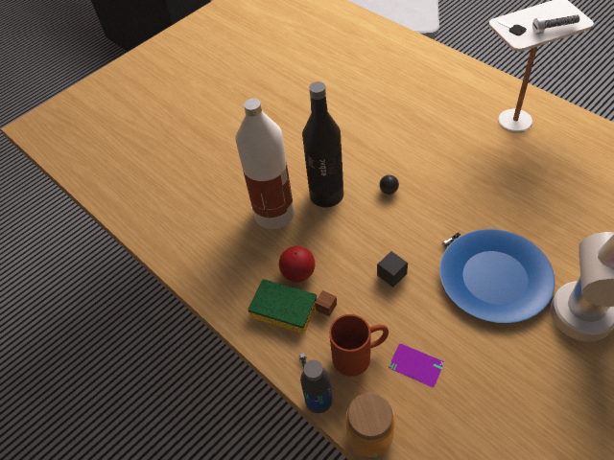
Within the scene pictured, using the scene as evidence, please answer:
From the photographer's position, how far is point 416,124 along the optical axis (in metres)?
1.433

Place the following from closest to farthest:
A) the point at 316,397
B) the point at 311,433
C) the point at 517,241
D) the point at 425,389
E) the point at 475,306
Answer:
1. the point at 316,397
2. the point at 425,389
3. the point at 475,306
4. the point at 517,241
5. the point at 311,433

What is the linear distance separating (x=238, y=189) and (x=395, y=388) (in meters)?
0.575

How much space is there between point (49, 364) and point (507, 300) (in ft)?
5.448

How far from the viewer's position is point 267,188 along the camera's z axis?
3.839 feet

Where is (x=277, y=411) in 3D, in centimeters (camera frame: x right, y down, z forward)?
(-9.5, 59.1, 194.2)

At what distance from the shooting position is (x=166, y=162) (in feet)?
4.674

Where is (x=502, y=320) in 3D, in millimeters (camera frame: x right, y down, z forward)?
(355, 165, 1086)

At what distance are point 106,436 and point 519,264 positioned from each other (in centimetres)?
144.7

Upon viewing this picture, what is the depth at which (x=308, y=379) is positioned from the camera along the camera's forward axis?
3.079 feet

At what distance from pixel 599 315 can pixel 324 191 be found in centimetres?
56.8

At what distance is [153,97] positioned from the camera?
5.167ft

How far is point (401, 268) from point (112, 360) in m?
1.349

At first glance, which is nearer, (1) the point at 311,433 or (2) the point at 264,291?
(2) the point at 264,291

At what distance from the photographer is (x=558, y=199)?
49.64 inches

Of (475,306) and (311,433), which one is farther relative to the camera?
(311,433)

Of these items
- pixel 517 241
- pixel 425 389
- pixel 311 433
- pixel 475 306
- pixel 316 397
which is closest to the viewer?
pixel 316 397

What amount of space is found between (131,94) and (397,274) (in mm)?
900

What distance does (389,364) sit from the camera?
1069 mm

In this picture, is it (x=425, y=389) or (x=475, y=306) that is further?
(x=475, y=306)

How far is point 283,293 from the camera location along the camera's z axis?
114.3cm

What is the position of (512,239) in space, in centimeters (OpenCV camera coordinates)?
(41.2, 1.8, 119.3)

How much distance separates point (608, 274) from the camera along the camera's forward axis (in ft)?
3.030
